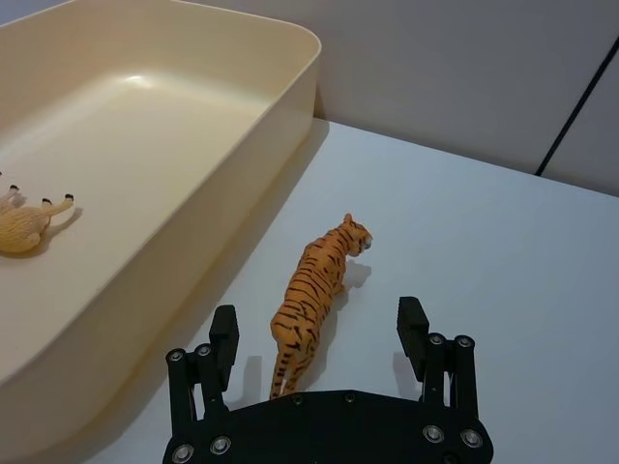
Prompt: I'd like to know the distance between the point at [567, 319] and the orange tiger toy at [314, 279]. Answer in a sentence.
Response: The estimated distance from the orange tiger toy at [314, 279] to the point at [567, 319] is 17 centimetres.

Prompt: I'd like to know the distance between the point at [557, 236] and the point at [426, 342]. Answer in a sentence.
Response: The estimated distance from the point at [426, 342] to the point at [557, 236] is 20 centimetres.

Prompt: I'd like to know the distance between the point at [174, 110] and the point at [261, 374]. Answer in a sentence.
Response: The estimated distance from the point at [261, 374] to the point at [174, 110] is 28 centimetres.

